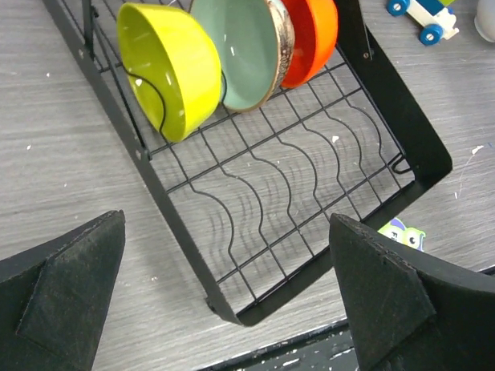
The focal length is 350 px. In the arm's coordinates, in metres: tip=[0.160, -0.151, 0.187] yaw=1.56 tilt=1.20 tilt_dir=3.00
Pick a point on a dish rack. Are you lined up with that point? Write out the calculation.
Dish rack: pixel (337, 151)
Spot straight below the gripper: (165, 258)
Gap right in the image ≈ 0.188 m
Gap up in the image ≈ 0.126 m
Image right, in the arm's axes = (cos(yaw), sin(yaw)) = (cos(1.56), sin(1.56)) = (0.011, 1.000)
Image up, in the arm's axes = (-sin(yaw), cos(yaw)) = (-1.000, 0.011)
Move = gap right × image right + gap up × image up = 0.188 × (0.011, 1.000) + 0.126 × (-1.000, 0.011) = (-0.124, 0.189) m
Goal = tip + move = (0.160, -0.151) + (-0.124, 0.189) = (0.036, 0.038) m
Distance to move = √((-0.124)² + 0.189²) = 0.226 m
Lined up (within 0.02 m)? 0.226 ≥ 0.02, so no
